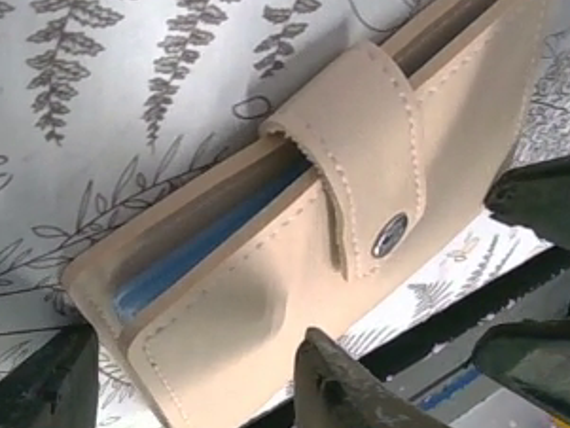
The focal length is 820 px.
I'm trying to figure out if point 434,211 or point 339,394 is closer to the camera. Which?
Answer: Point 339,394 is closer.
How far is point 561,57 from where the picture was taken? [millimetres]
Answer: 211 millimetres or so.
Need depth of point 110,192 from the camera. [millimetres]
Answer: The depth is 125 millimetres.
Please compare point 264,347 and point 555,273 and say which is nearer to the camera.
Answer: The nearer one is point 264,347.
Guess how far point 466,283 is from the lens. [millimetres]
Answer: I'd estimate 298 millimetres.
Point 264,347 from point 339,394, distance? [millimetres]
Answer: Estimated: 49 millimetres.
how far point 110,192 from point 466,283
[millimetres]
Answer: Estimated: 198 millimetres.
